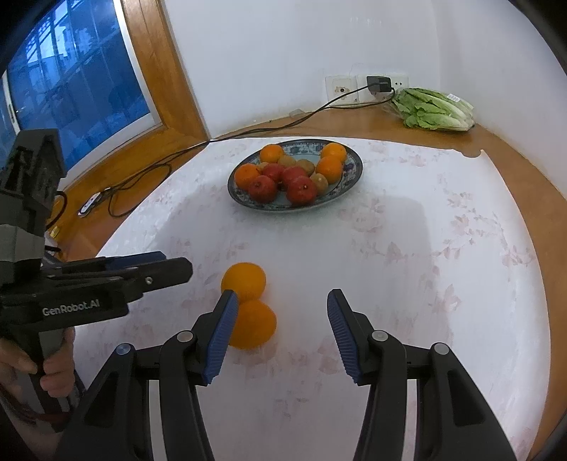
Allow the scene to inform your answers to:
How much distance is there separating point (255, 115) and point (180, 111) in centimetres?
19.6

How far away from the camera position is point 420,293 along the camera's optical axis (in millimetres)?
149

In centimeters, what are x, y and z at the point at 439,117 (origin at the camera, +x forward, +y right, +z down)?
(32.1, 32.9, -25.5)

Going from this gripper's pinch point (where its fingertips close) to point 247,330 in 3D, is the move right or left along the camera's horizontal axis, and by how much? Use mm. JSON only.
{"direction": "left", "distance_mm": 25}

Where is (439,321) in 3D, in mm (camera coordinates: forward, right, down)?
(128, 119, 63)

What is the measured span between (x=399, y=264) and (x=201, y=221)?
231mm

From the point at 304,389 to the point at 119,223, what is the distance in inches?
16.46

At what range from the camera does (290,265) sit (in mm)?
196

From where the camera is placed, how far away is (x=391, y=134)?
1.153 feet

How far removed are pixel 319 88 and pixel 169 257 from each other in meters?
0.528

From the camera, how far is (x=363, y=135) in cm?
36.2

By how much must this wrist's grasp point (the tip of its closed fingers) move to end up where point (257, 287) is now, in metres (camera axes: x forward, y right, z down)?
(0.035, -0.021, 0.001)

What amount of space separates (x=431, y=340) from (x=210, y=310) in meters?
0.182

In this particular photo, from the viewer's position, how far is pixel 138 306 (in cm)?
19.2

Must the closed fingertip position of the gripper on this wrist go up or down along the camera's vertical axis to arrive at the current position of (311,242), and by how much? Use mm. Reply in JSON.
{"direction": "up", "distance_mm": 33}

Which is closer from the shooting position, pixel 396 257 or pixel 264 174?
pixel 396 257

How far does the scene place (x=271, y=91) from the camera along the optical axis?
1.513ft

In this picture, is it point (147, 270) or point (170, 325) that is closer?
point (147, 270)

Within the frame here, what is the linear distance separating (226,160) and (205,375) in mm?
379

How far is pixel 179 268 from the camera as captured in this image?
14.2 cm

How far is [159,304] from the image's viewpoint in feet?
0.625

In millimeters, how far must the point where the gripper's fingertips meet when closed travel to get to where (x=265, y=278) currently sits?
64

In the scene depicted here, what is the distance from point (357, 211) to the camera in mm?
224

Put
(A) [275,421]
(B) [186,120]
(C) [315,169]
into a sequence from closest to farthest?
(A) [275,421] < (C) [315,169] < (B) [186,120]

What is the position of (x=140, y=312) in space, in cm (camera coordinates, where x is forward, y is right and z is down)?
(18.6, -15.2, 7.9)

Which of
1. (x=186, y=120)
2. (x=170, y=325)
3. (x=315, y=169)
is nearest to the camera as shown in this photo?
(x=170, y=325)

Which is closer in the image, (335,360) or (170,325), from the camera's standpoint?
(335,360)
